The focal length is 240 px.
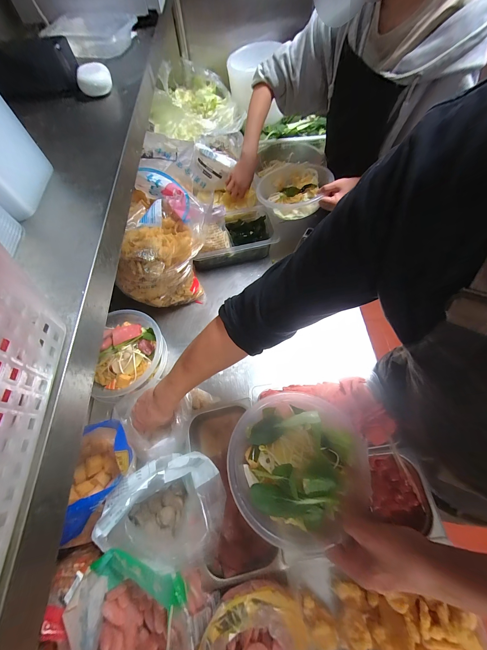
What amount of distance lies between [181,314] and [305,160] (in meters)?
0.874

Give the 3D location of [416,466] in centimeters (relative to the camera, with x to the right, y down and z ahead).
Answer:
(37.1, 30.4, 51.3)

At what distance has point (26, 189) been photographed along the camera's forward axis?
0.850 ft

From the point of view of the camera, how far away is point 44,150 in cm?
30.5

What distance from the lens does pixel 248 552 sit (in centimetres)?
47.8

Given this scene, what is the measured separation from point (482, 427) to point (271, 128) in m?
1.236

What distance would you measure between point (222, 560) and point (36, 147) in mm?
717

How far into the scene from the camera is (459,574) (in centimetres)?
27.3

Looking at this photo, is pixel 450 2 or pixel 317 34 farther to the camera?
pixel 317 34

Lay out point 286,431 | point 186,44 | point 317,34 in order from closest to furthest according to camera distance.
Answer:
point 286,431 → point 317,34 → point 186,44

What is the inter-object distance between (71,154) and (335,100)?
77.2 centimetres

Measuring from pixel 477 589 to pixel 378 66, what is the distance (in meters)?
0.946

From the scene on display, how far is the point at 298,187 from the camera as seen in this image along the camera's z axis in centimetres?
75.6

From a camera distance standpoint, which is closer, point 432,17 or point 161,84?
point 432,17

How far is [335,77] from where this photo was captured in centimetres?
67.2

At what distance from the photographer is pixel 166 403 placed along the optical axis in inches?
18.28

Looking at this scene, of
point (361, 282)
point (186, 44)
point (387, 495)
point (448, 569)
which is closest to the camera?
point (361, 282)

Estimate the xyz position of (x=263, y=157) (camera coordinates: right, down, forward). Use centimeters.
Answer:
(8.6, -70.8, 100.9)

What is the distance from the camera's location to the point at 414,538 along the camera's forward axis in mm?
312

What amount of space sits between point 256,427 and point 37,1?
2.993ft

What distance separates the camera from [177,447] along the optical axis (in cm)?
52.9

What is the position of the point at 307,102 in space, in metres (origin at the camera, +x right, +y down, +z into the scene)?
(0.216, -0.747, 0.802)
